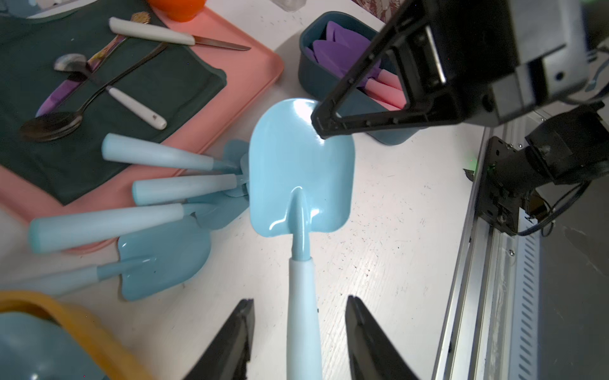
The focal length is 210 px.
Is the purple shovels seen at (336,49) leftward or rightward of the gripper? right
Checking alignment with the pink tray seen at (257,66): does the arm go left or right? left
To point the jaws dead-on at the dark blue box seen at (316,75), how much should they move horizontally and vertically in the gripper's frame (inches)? 1.0 inches right; 3.2 inches up
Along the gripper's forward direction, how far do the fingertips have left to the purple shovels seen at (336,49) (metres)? 0.375 metres
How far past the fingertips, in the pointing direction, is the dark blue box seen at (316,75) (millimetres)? 306 millimetres
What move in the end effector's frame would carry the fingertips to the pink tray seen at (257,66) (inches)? 3.0 inches left; 3.7 inches up; 14.2 inches forward
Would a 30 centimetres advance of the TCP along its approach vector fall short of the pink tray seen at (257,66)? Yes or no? yes
